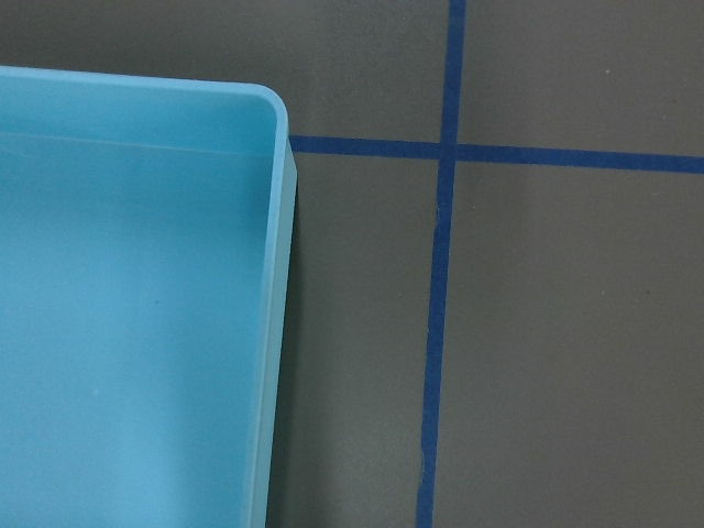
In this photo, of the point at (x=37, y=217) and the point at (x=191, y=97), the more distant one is the point at (x=37, y=217).
